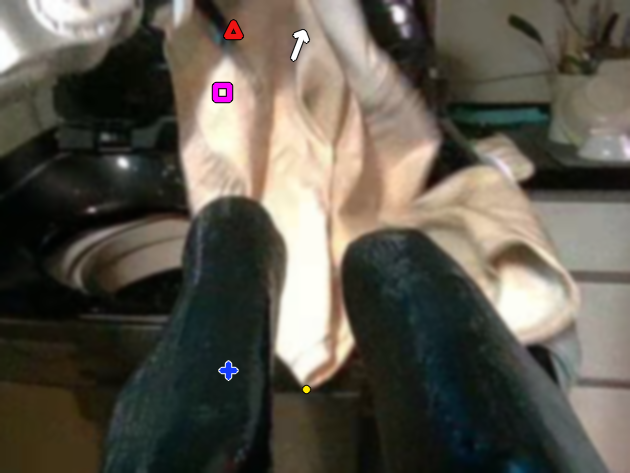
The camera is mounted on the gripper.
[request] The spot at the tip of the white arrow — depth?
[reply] 18 in
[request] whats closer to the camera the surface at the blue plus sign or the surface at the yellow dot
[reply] The surface at the blue plus sign
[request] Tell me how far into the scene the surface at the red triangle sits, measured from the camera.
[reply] 18 in
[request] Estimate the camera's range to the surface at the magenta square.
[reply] 18 in
